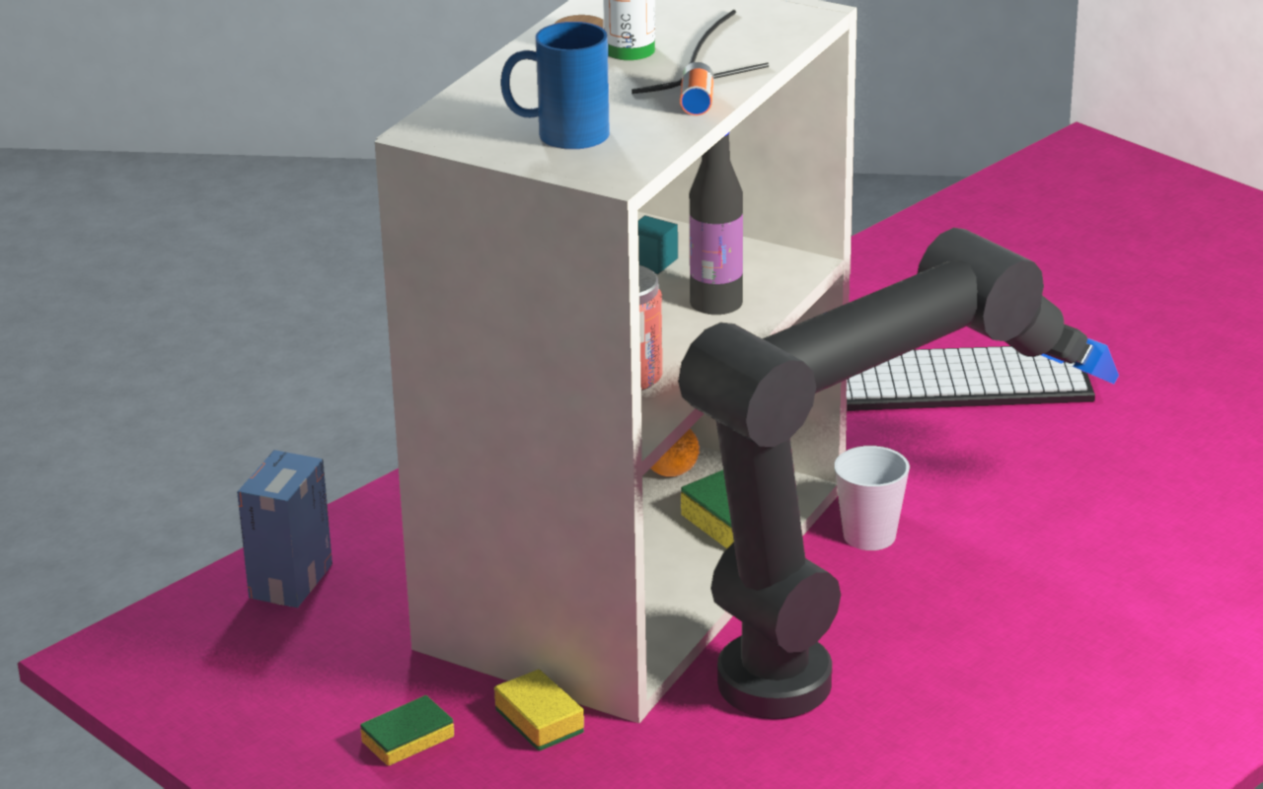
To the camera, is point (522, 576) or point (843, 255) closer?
point (522, 576)

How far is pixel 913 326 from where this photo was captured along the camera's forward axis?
2958 mm

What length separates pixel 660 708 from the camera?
3.04 meters

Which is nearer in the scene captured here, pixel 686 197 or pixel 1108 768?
pixel 1108 768

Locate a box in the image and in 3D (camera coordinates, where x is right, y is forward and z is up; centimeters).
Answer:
[285,528], at (-39.3, 316.2, -15.2)

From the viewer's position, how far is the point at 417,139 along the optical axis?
111.02 inches

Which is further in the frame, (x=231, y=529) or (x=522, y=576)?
(x=231, y=529)

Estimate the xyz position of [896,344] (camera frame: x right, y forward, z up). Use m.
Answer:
(0.280, 2.945, 0.053)

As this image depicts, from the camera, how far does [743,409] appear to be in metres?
2.78

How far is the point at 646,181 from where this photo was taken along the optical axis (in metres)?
2.73

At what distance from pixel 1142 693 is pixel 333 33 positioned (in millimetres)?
3360

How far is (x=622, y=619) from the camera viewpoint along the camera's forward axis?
2962 millimetres

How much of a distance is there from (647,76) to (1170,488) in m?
0.91

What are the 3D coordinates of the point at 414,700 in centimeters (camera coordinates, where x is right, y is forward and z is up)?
(-23.5, 302.4, -33.3)

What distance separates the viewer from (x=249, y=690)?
10.122ft

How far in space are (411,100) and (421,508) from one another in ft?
10.25

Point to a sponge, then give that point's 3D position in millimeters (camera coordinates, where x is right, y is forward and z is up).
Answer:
[539, 709], at (-99, 2994, -339)

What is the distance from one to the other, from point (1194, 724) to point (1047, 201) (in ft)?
4.04

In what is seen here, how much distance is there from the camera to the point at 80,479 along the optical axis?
503.6cm
